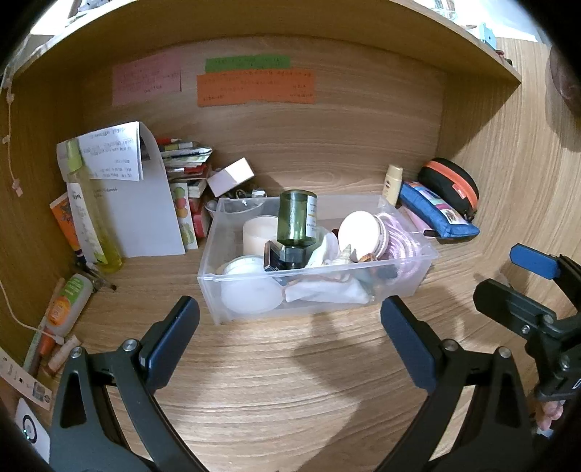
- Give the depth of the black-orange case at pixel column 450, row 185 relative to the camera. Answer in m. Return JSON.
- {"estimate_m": 0.341}
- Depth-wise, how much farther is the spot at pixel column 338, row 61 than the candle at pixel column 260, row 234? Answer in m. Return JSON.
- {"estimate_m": 0.060}
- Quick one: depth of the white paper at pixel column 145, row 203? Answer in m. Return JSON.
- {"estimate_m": 0.273}
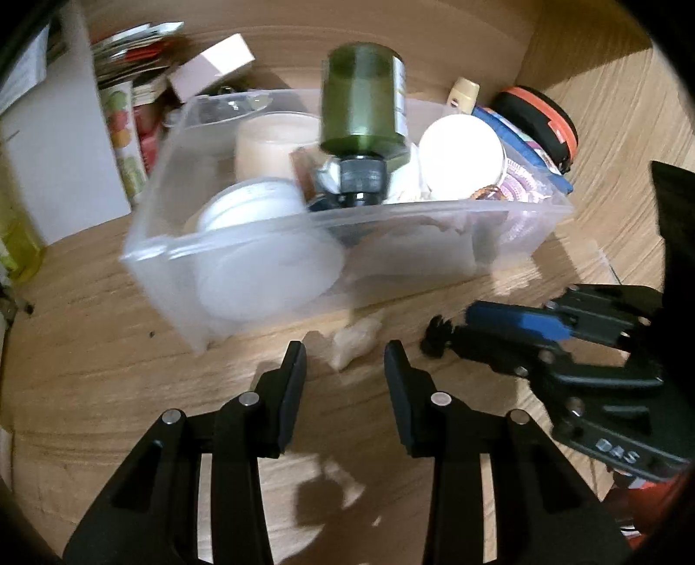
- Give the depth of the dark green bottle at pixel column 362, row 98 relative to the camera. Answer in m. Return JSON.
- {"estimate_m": 0.091}
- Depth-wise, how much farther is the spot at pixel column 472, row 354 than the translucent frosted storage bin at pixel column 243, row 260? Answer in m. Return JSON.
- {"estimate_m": 0.037}
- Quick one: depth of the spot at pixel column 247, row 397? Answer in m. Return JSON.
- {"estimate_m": 0.076}
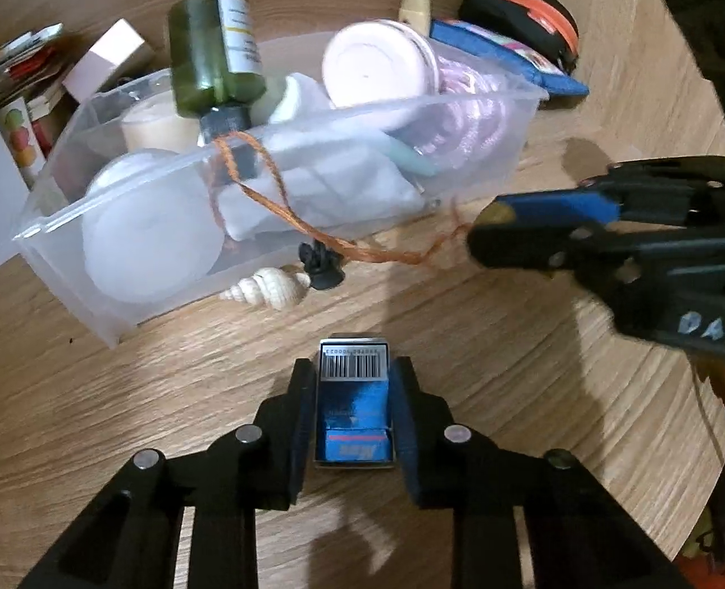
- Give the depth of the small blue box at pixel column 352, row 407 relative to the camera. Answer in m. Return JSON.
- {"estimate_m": 0.119}
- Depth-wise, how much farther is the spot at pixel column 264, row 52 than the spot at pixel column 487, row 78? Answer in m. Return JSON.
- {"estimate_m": 0.039}
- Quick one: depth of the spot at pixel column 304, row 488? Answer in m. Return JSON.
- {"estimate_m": 0.108}
